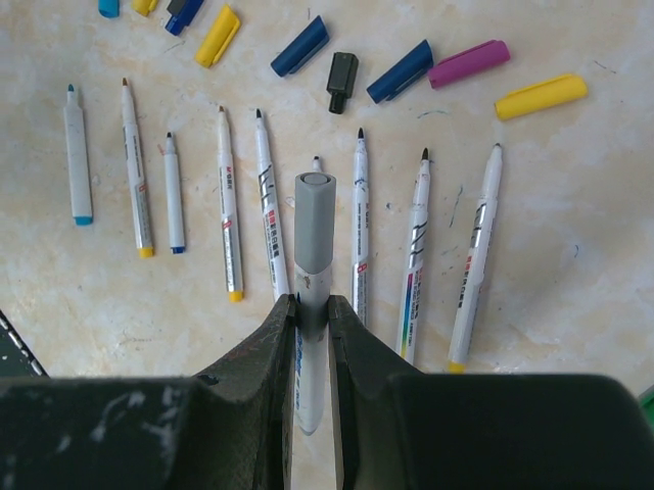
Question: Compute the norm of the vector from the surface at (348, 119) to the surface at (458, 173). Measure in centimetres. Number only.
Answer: 7.4

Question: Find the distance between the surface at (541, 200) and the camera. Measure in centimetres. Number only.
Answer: 21.5

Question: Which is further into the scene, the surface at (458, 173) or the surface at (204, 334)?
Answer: surface at (204, 334)

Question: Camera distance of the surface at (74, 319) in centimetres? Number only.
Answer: 33.2

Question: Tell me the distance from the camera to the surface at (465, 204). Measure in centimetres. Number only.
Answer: 22.7

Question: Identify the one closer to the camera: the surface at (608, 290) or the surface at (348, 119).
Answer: surface at (608, 290)

